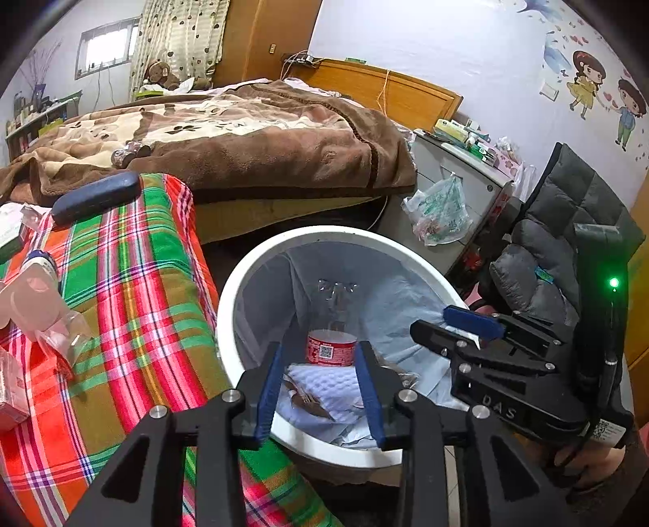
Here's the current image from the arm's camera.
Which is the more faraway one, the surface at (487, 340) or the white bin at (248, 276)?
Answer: the white bin at (248, 276)
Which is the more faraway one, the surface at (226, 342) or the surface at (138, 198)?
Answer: the surface at (138, 198)
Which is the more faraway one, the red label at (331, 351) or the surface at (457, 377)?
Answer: the red label at (331, 351)
